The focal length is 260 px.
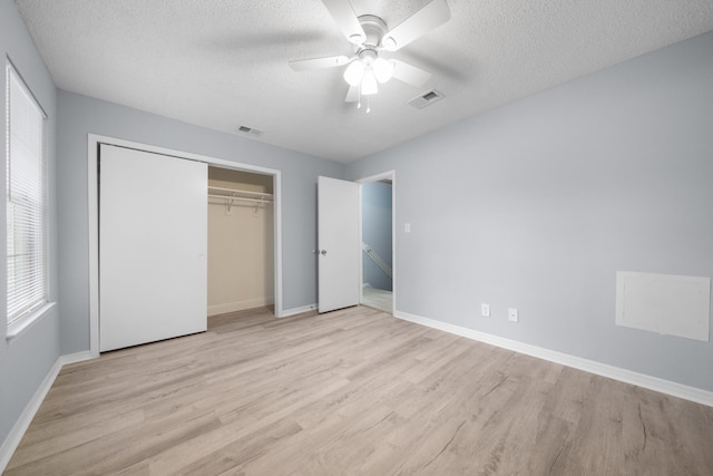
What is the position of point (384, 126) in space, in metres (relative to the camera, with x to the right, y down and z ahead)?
(0.34, -1.33, 3.07)

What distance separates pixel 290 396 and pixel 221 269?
2768 mm

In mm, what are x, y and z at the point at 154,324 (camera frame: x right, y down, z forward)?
(-2129, 915, 2705)

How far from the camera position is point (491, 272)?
2.67 metres

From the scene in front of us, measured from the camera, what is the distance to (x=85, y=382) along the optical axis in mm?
1962

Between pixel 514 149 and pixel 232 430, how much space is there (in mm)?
3173

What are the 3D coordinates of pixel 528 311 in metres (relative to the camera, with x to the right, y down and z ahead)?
(1.62, 0.69, 2.42)

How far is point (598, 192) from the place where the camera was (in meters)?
2.07

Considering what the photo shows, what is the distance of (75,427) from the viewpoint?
1490 mm

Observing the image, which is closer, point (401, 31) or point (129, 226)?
point (401, 31)

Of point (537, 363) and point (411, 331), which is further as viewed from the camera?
point (411, 331)

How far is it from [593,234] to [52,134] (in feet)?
14.9

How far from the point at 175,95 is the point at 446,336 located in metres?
3.65

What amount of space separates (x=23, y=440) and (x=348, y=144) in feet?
12.1

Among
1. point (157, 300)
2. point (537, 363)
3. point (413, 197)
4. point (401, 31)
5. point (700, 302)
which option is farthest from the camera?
point (413, 197)

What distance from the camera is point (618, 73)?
1986mm

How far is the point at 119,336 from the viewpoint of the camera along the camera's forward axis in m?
2.52

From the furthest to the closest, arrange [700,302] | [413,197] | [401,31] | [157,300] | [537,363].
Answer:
1. [413,197]
2. [157,300]
3. [537,363]
4. [700,302]
5. [401,31]

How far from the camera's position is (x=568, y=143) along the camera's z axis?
7.26 feet

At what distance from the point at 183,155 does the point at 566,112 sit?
3.84m

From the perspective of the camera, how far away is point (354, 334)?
9.58 ft

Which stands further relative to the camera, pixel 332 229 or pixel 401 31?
pixel 332 229

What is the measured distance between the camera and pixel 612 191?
2010mm
